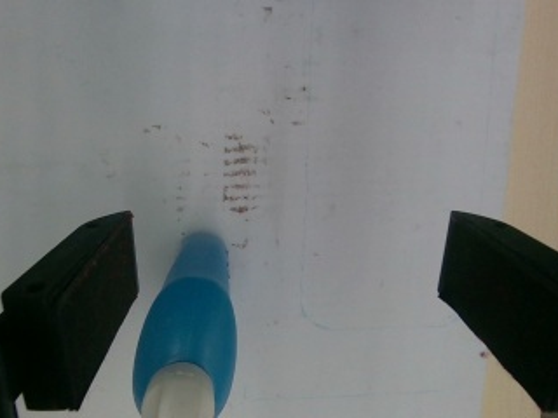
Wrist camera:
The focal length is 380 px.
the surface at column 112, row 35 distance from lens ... 0.32 meters
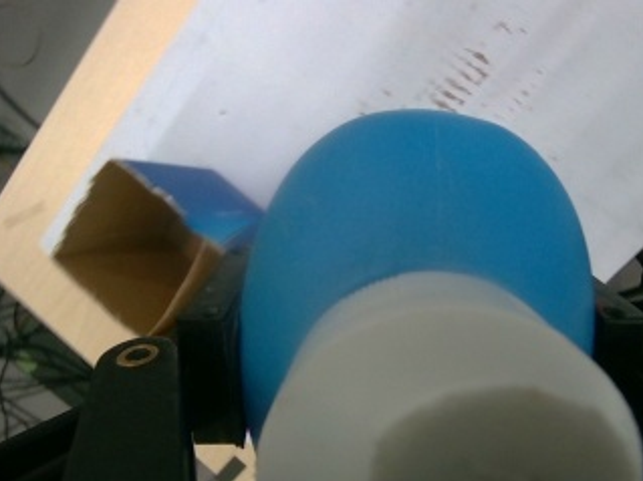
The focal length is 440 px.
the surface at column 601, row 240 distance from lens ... 0.41 meters
